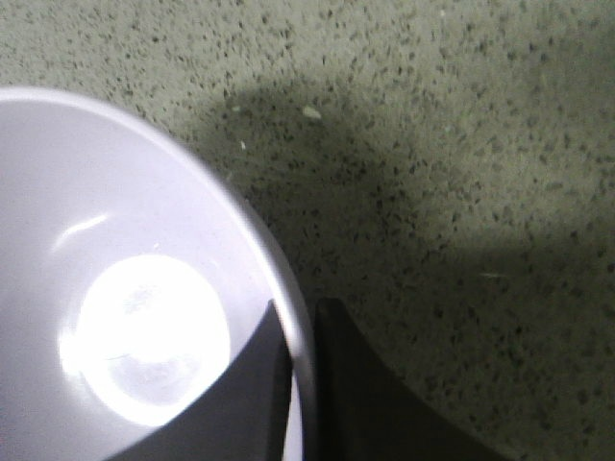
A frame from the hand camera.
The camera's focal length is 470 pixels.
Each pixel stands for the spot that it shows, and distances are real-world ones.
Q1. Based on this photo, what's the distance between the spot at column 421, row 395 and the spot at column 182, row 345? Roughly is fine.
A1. roughly 0.08 m

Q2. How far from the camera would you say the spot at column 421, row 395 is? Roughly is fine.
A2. 0.13 m or so.

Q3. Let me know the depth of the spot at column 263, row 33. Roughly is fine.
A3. Looks like 0.16 m.

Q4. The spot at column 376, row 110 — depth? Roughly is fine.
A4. 0.14 m, roughly.

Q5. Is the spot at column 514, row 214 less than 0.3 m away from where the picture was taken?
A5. Yes.

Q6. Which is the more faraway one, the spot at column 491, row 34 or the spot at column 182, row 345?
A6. Farther: the spot at column 182, row 345

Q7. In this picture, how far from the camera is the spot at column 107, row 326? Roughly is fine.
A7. Roughly 0.16 m from the viewpoint.

